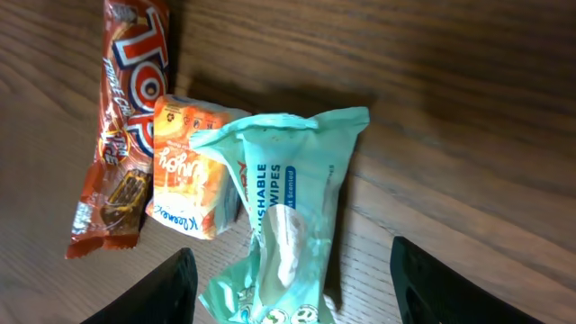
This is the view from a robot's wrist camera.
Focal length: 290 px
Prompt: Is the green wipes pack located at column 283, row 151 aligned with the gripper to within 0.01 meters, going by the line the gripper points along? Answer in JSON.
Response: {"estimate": false}

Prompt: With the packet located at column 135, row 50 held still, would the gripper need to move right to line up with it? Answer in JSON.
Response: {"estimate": false}

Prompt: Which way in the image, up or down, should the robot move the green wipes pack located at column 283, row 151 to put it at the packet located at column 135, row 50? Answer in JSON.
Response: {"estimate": "up"}

